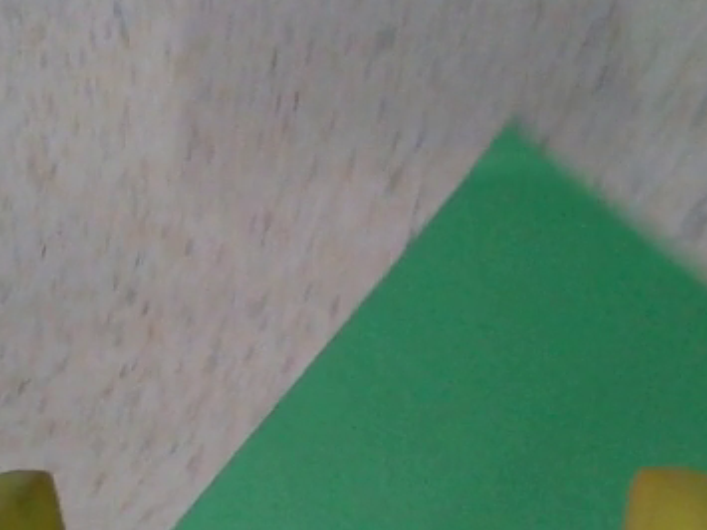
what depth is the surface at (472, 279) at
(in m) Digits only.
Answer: 0.217
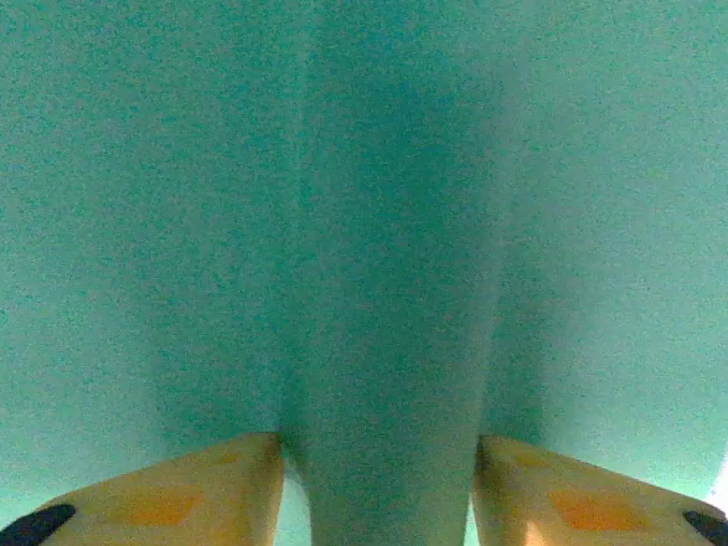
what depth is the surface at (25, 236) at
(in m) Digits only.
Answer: 0.080
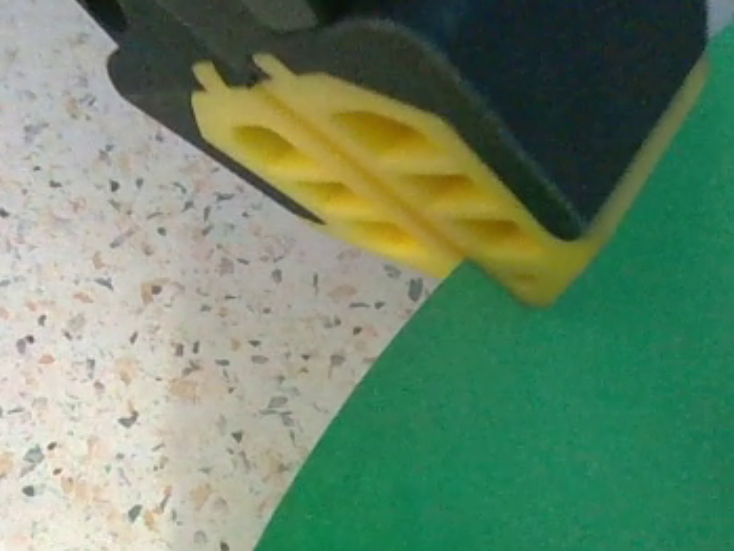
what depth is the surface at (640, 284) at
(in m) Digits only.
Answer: 0.153
